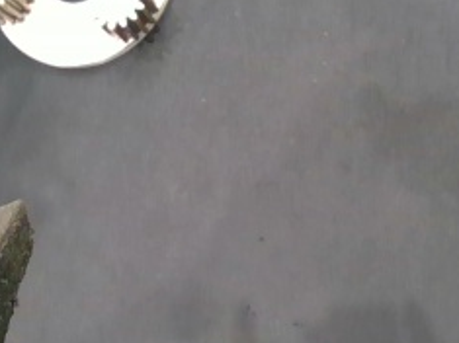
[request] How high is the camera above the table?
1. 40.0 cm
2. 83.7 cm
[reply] 1
